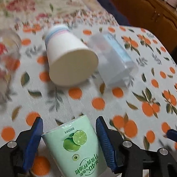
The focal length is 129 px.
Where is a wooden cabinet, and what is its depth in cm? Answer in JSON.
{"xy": [154, 14], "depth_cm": 101.7}
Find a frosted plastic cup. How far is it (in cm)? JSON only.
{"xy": [114, 62], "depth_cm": 17.0}
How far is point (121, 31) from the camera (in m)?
0.302
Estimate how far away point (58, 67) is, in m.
0.159
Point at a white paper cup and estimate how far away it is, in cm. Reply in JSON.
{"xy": [70, 60], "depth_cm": 15.5}
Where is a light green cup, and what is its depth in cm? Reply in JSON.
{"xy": [78, 152], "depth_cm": 9.1}
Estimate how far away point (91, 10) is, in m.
0.900
